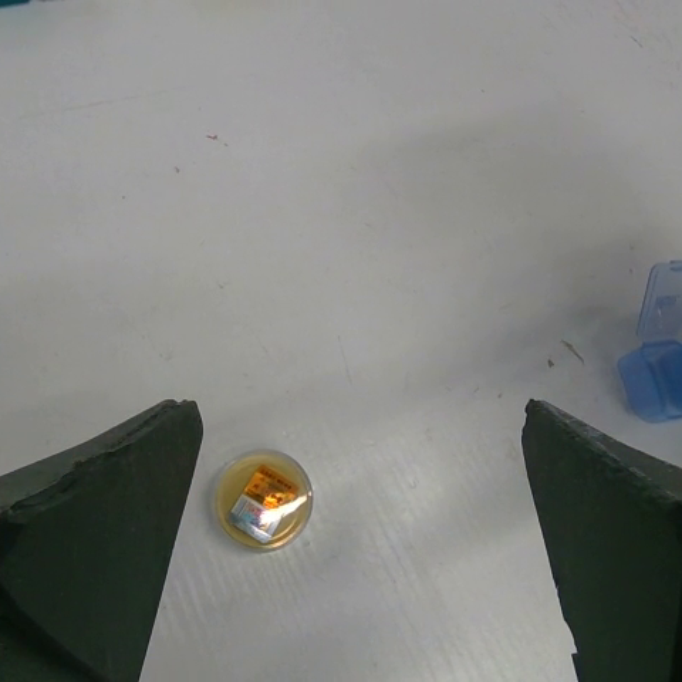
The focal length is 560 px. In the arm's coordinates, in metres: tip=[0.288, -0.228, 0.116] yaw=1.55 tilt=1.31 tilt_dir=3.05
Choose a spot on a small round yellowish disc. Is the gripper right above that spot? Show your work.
Small round yellowish disc: pixel (263, 490)
Spot straight below the gripper: (307, 475)
Gap right in the image ≈ -0.017 m
Gap up in the image ≈ -0.007 m
Image right, in the arm's axes = (cos(yaw), sin(yaw)) = (cos(1.55), sin(1.55)) = (0.021, 1.000)
Image up, in the arm's axes = (-sin(yaw), cos(yaw)) = (-1.000, 0.021)
Move = gap right * image right + gap up * image up = -0.017 * (0.021, 1.000) + (-0.007) * (-1.000, 0.021) = (0.007, -0.017) m
Goal = tip + move = (0.288, -0.228) + (0.007, -0.017) = (0.295, -0.245) m
Distance to move = sqrt(0.007^2 + (-0.017)^2) = 0.018 m
Lined up (within 0.02 m)? 0.018 < 0.02, so yes
